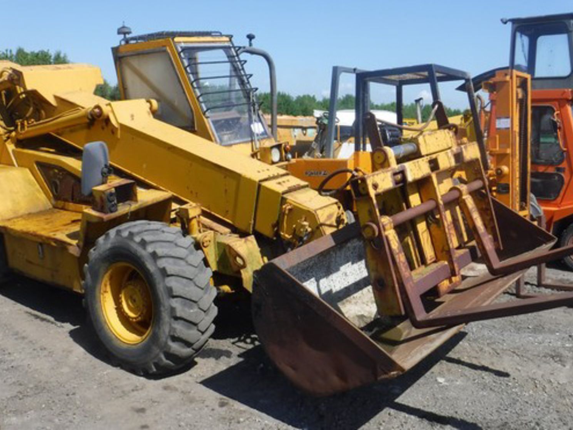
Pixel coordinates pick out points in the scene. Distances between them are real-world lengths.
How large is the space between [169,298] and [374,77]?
4.80 metres

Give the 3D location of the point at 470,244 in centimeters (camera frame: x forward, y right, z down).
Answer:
(495, 138, 22)

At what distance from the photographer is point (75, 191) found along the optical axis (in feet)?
20.1

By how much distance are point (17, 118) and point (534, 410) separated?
5639mm

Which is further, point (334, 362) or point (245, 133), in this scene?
point (245, 133)

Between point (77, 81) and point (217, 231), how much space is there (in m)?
2.88

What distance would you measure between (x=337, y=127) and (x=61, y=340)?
21.2ft

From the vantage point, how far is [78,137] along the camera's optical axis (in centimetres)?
614

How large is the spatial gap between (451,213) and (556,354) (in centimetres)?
152

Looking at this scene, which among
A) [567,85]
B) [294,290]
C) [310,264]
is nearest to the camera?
[294,290]

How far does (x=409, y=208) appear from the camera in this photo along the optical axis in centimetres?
443

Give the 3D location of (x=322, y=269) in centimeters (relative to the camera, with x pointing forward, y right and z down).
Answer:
(462, 25, 38)

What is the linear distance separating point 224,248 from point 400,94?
494cm

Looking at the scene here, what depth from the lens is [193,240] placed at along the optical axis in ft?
15.9

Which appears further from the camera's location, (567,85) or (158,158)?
(567,85)

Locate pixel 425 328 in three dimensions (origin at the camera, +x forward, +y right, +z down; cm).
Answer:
(392, 82, 67)

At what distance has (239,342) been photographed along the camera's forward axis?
17.7ft

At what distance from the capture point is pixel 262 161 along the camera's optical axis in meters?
6.27

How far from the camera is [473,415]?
415cm

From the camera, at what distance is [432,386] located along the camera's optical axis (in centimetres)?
458

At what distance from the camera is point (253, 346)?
5270mm

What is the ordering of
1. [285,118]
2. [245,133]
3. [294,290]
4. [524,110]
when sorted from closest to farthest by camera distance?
[294,290] → [245,133] → [524,110] → [285,118]
